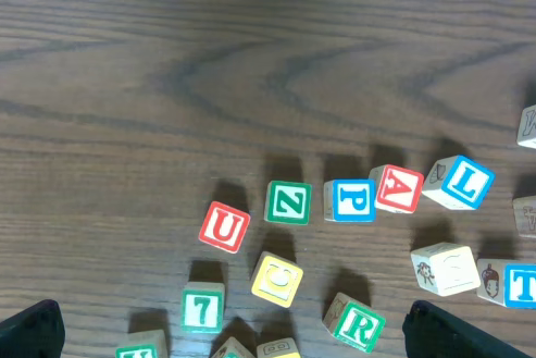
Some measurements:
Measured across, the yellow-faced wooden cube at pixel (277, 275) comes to 3 cm.
